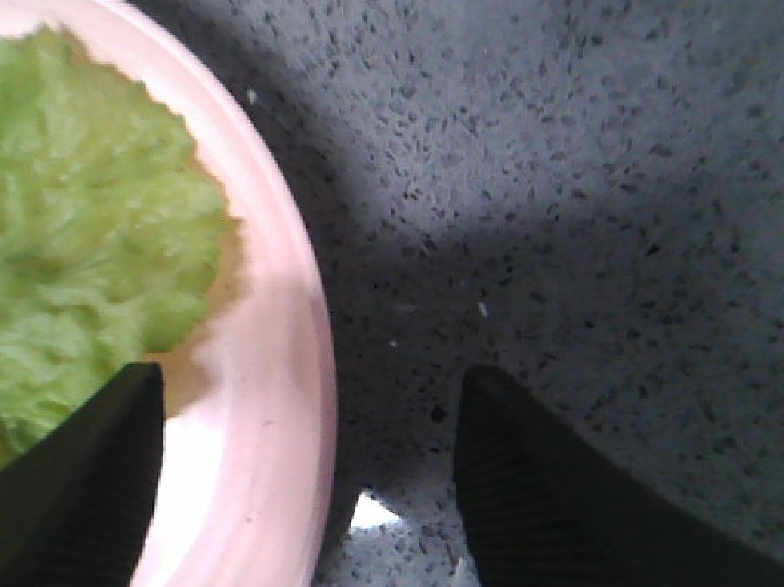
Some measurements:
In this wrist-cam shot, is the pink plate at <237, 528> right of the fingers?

no

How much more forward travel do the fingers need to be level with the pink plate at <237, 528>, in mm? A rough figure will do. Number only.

25

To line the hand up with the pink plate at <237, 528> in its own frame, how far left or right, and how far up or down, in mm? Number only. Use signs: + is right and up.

(-16, -45)

